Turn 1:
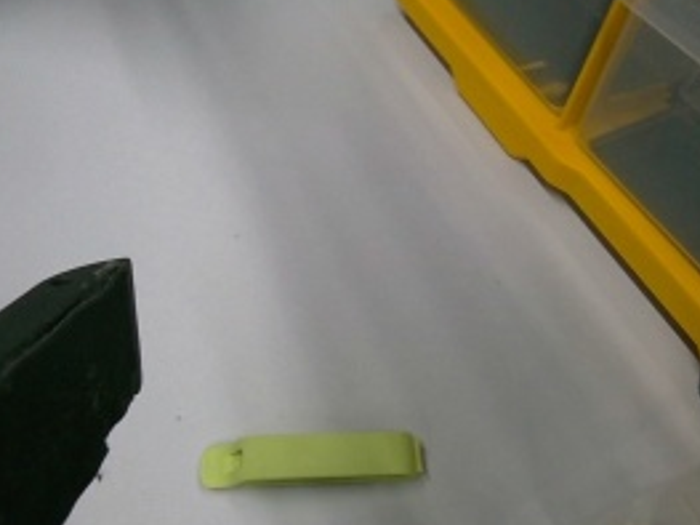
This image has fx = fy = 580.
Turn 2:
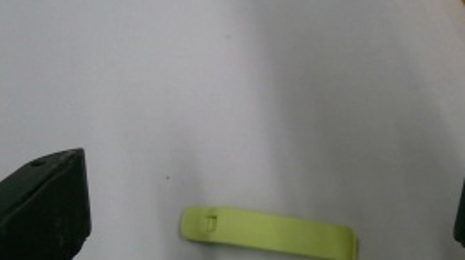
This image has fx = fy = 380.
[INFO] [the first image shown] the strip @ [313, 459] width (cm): 1.4
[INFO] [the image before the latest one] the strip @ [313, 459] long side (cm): 7.0
